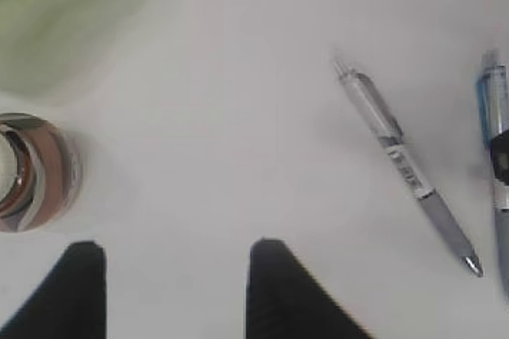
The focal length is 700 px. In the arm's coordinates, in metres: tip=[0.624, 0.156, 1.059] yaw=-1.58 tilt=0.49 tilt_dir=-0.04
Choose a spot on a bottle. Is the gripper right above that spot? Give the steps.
Bottle: pixel (7, 169)
Going straight down, the gripper lands at: (159, 220)
Gap right in the image ≈ -0.056 m
Gap up in the image ≈ 0.024 m
Image right, in the arm's axes = (cos(yaw), sin(yaw)) = (cos(-1.58), sin(-1.58)) = (-0.009, -1.000)
Image up, in the arm's axes = (-sin(yaw), cos(yaw)) = (1.000, -0.009)
Move = gap right · image right + gap up · image up = -0.056 · (-0.009, -1.000) + 0.024 · (1.000, -0.009) = (0.025, 0.056) m
Goal = tip + move = (0.624, 0.156) + (0.025, 0.056) = (0.649, 0.212) m
Length of the move = √(0.025² + 0.056²) = 0.061 m
Lined up (within 0.02 m)? 0.061 ≥ 0.02, so no
